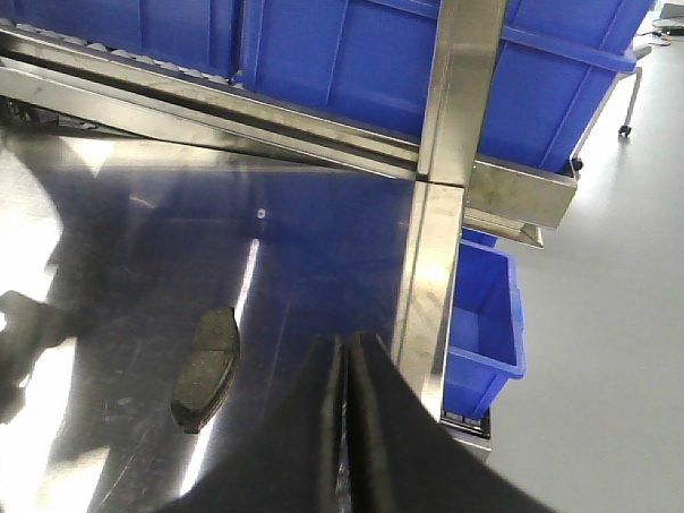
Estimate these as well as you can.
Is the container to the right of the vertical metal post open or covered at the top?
Open
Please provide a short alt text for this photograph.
A dark, elongated object rests on a shiny surface framed by metal rails, with blue containers nearby.
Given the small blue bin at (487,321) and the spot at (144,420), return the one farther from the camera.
The small blue bin at (487,321)
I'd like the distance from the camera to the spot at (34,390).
15.7 inches
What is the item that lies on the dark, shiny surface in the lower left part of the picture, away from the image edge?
A dark, elongated object with rounded ends
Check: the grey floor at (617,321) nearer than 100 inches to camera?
Yes
